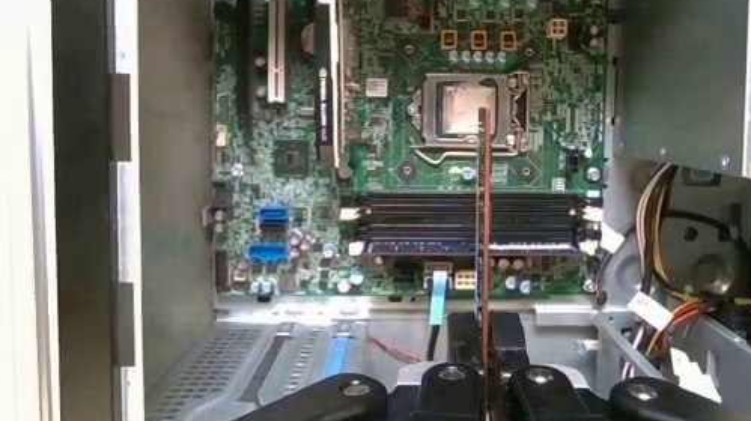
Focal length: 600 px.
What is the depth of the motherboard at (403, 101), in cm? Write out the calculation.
True span ≈ 24.4 cm
Opposite edges: (213, 98), (603, 106)
Span in the image = √((603 - 213)² + (106 - 98)²) = 390 px
Depth = focal length · true span / span in the image = 600 · 24.4 / 390 = 37.5 cm
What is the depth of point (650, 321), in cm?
36.1
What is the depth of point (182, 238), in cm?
32.5
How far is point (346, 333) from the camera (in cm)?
36.7
